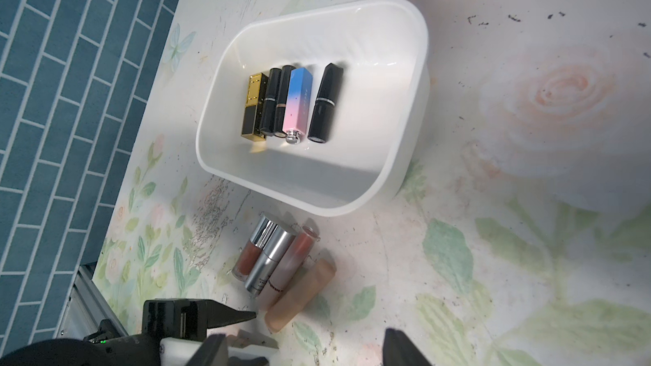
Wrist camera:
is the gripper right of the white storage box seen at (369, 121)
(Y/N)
N
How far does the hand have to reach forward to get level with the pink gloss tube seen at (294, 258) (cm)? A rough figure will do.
about 15 cm
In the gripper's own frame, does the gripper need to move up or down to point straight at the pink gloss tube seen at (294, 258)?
down
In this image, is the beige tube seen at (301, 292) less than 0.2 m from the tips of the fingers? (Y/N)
Y
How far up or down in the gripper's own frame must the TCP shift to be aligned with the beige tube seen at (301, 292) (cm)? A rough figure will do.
11 cm down
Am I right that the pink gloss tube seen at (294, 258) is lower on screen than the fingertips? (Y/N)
N
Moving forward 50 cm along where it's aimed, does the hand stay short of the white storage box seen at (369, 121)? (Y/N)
N
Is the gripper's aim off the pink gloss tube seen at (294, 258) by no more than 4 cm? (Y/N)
N
